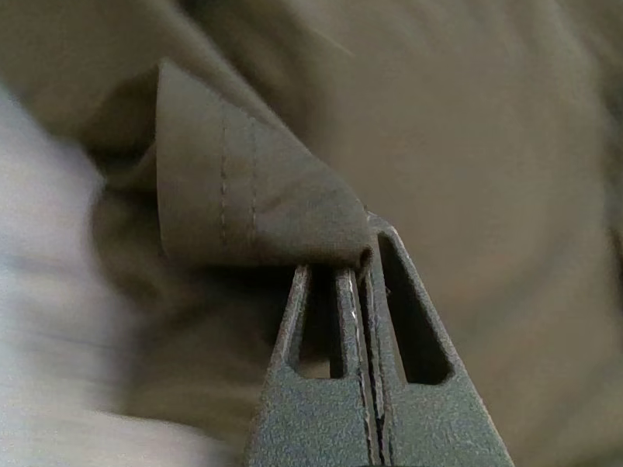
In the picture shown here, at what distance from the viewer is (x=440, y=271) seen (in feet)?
0.734

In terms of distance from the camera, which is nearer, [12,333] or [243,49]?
[12,333]

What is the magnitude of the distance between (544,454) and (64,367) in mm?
228

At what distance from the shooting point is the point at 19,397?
0.491 feet

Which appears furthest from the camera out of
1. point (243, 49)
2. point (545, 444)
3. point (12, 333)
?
point (545, 444)

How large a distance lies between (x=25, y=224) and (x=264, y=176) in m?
0.087

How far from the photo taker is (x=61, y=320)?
0.528 feet

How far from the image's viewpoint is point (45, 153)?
163mm

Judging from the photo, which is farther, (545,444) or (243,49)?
(545,444)

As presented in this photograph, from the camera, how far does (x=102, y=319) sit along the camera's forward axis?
166 mm

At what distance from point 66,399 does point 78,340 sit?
1.8cm

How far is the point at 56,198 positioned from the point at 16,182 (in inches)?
0.49

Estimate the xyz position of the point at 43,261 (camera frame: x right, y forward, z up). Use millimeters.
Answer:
(-87, 160, -9)

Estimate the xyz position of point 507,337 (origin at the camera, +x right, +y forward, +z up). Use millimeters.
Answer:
(94, 241, -50)

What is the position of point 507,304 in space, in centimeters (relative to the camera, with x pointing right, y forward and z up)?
(9.5, 24.4, -3.5)

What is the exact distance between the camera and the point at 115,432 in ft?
0.526

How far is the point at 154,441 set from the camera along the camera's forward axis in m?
0.165

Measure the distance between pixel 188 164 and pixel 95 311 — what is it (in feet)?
0.228

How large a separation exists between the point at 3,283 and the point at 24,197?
1.10 inches

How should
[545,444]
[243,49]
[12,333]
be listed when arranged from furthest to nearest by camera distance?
[545,444] → [243,49] → [12,333]

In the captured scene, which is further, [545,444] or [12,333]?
[545,444]

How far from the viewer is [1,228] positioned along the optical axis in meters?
0.156

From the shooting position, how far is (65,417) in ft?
0.507
